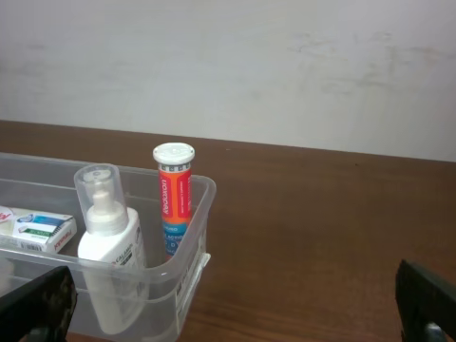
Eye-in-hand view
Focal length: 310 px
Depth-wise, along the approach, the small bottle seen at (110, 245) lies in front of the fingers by 109 millimetres.
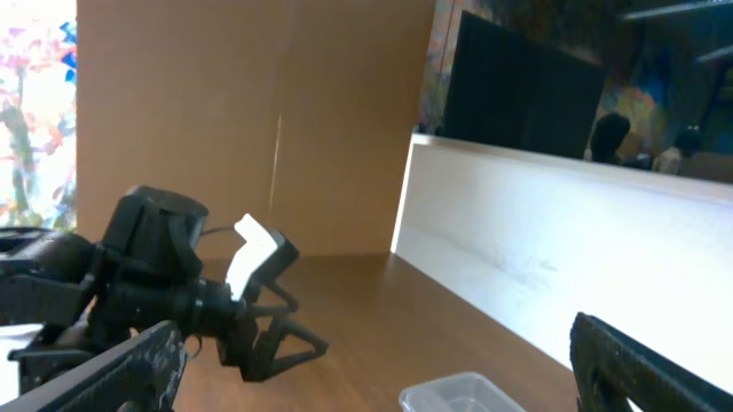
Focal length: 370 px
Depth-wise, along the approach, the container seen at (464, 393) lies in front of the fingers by 254 millimetres.
